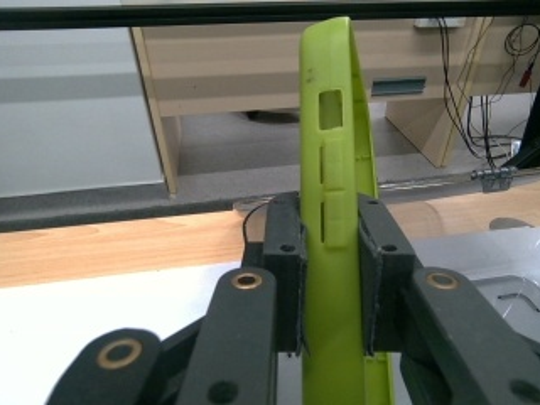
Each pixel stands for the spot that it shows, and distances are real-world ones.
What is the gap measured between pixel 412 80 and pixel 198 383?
150.1 cm

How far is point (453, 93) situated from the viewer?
4.658ft

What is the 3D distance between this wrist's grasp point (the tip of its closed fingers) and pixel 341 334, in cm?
3.7

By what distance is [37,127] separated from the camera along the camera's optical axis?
1.245 metres

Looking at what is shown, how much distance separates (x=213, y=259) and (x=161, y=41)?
103.5cm

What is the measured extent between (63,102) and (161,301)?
1.165 meters

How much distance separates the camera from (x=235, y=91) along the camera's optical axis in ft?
4.270

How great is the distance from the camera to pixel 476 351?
52 millimetres

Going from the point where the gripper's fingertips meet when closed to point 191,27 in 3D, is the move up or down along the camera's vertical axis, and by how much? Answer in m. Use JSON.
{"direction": "up", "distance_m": 0.552}

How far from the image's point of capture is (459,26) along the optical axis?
49.12 inches

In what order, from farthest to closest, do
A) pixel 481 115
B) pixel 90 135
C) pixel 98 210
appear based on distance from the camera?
1. pixel 481 115
2. pixel 98 210
3. pixel 90 135

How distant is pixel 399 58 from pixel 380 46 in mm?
93

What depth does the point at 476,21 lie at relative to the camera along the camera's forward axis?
124.9 centimetres

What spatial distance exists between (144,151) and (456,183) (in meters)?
1.282

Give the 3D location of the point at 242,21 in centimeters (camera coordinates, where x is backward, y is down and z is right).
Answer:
(-86.7, -43.0, -6.5)

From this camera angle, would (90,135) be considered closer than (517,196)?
No

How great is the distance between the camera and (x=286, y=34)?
47.16 inches

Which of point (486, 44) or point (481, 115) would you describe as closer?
point (486, 44)

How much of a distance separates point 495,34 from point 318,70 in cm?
154.0

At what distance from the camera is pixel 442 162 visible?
165.2 cm

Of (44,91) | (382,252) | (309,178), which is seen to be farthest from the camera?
(44,91)

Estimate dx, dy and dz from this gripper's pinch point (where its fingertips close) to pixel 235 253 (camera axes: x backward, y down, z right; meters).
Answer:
(-0.228, 0.040, -0.046)

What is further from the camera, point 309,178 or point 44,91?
point 44,91

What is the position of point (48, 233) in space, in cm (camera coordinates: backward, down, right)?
(-37.7, 3.1, -22.3)

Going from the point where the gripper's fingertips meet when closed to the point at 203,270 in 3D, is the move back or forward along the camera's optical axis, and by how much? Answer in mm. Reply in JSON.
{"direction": "forward", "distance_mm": 192}

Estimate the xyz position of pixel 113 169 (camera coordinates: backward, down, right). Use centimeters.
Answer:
(-138.9, -12.3, -58.1)

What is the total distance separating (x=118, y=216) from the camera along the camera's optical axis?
1.381 meters
